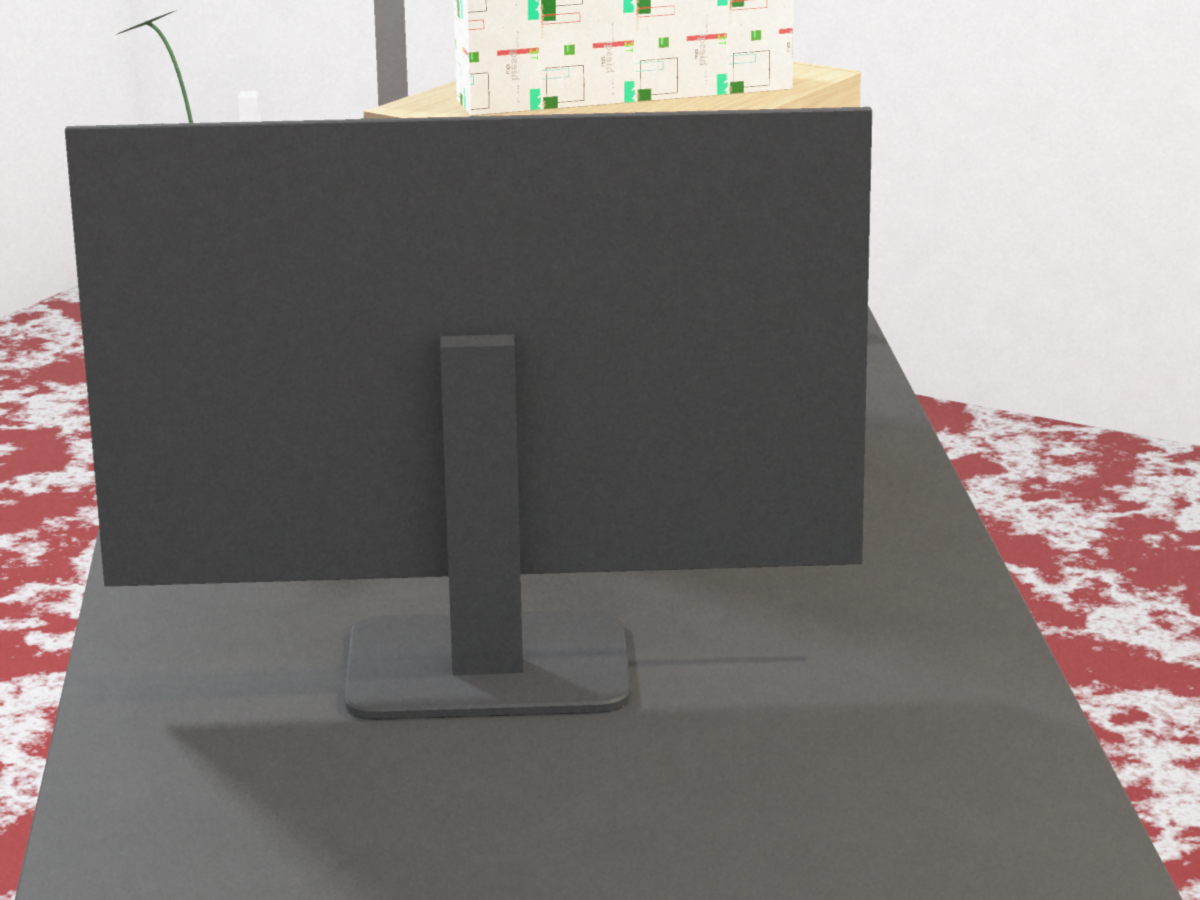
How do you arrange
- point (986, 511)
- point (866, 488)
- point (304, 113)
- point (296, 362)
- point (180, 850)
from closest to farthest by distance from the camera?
point (180, 850)
point (296, 362)
point (866, 488)
point (986, 511)
point (304, 113)

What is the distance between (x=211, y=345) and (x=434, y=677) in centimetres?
31.2

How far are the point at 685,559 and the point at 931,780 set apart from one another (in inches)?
10.87

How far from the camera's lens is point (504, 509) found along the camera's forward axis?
6.922ft

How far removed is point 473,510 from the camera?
6.920ft

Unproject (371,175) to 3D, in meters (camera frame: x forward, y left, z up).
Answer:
(2.037, 0.167, 0.201)

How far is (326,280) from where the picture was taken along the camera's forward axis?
2065 millimetres

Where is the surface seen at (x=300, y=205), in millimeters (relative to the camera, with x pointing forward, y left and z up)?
(2043, 220, 180)

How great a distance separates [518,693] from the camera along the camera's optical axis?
2.128 m

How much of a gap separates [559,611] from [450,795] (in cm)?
30.0

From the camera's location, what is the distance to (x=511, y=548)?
212.2cm

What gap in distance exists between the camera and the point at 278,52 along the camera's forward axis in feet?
19.336

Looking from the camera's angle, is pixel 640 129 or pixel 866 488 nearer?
pixel 640 129

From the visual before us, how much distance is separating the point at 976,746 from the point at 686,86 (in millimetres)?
687

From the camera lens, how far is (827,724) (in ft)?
6.873

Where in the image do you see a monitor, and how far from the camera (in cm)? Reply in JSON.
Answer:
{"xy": [476, 368], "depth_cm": 206.7}

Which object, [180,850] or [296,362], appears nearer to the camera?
[180,850]

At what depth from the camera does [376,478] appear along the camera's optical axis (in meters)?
2.125
